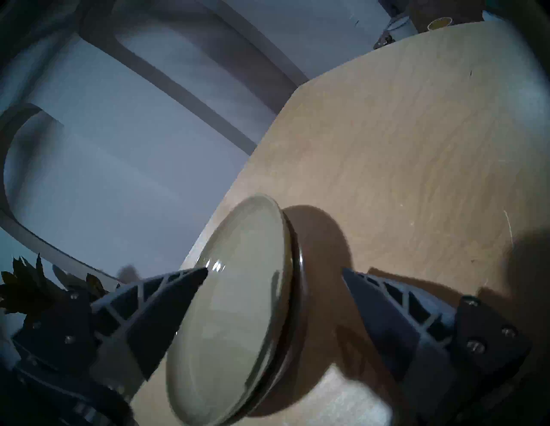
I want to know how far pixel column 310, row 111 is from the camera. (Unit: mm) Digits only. 346
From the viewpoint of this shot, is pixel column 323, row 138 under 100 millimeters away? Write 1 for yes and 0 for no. 0
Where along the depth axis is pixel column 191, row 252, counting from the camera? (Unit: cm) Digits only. 45
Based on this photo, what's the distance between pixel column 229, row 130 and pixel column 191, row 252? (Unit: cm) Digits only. 133
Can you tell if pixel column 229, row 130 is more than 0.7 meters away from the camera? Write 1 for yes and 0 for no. 1
